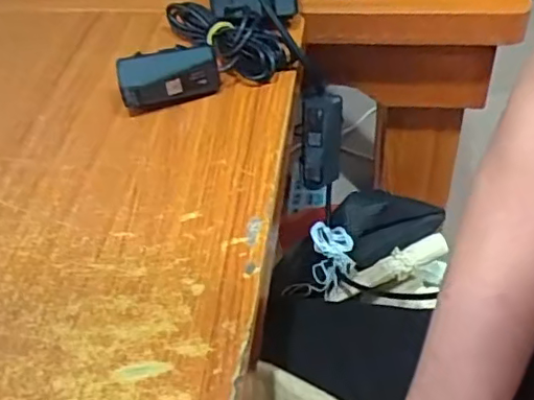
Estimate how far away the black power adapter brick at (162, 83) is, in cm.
44.6
